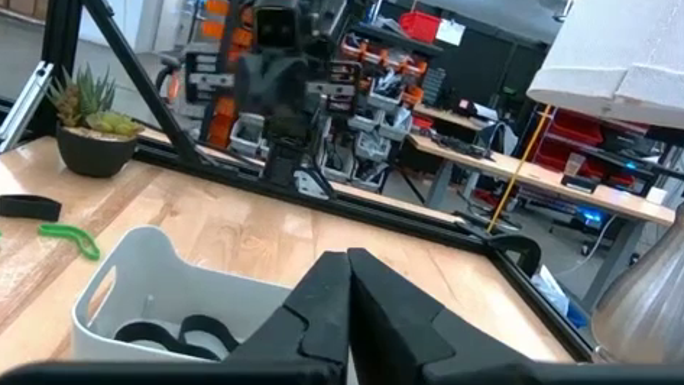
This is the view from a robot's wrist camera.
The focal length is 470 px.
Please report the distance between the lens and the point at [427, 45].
221.1 centimetres
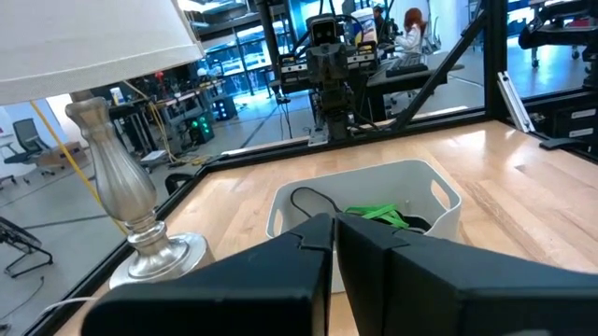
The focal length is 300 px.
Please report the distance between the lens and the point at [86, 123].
31.5 centimetres
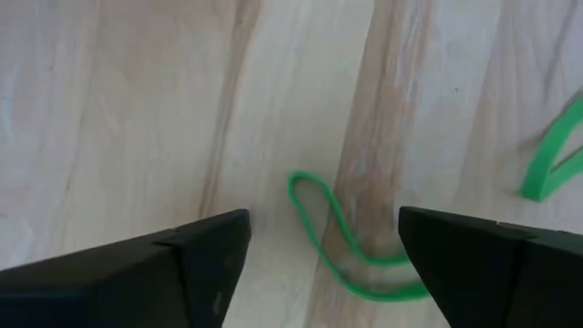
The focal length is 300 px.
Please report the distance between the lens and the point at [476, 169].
9.0 centimetres
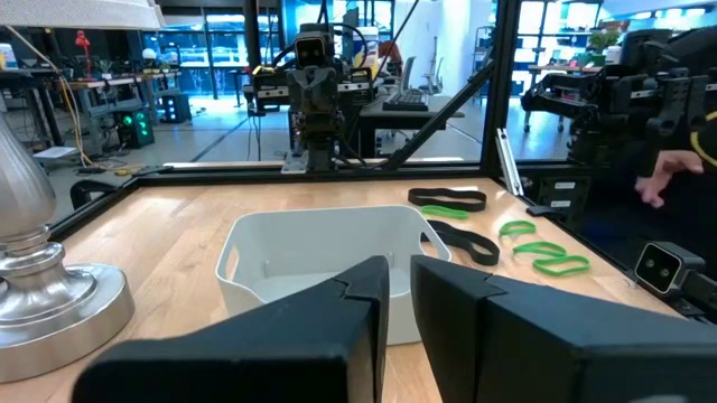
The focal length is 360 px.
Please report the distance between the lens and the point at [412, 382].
28.1 centimetres
